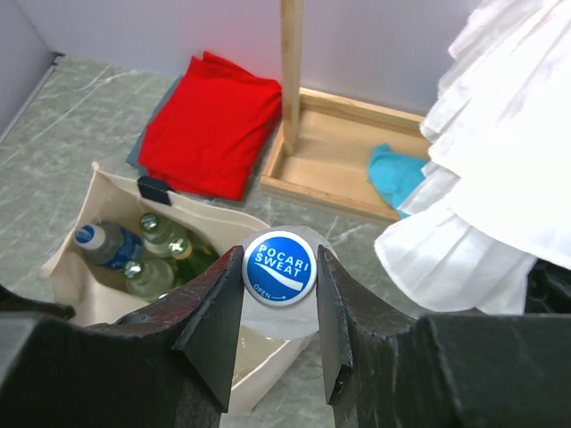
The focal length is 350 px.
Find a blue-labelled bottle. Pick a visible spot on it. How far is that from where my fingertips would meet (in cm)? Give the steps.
Where the fingertips would meet: pixel (279, 255), depth: about 14.9 cm
Blue-labelled bottle: pixel (108, 245), depth: about 46.1 cm
Forward = object depth - fingertip depth = 46.1 - 14.9 = 31.2 cm
Right of the fingertips: about -23.8 cm
Down from the fingertips: about 2.6 cm
Total distance = sqrt(forward^2 + right^2 + down^2) = sqrt(31.2^2 + (-23.8)^2 + 2.6^2) = 39.3 cm
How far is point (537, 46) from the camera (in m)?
0.282
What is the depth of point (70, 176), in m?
0.701
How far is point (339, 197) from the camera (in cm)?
63.1
